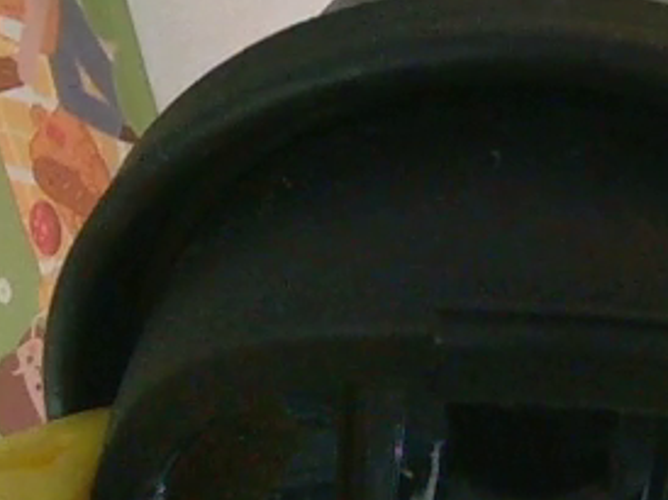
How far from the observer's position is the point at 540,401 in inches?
2.50

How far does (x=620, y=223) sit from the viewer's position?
0.213 feet

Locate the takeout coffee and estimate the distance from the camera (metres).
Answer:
(520, 271), 0.063 metres

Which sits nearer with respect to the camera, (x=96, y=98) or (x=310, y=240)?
(x=310, y=240)

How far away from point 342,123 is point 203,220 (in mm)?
15

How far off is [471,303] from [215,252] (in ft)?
0.079

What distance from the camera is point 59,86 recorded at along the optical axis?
29.4 centimetres

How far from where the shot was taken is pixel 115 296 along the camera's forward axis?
90mm

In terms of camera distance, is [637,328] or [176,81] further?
[176,81]

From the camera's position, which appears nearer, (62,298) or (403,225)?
(403,225)

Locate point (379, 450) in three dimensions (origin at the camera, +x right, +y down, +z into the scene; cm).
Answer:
(0.4, 1.5, 7.6)

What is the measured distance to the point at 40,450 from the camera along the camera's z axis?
92mm

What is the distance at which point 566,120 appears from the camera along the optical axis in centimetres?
7.1

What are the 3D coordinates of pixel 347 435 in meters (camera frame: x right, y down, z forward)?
(0.001, 0.014, 0.077)

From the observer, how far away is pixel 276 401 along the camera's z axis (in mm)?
69

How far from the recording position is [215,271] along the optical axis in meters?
0.076
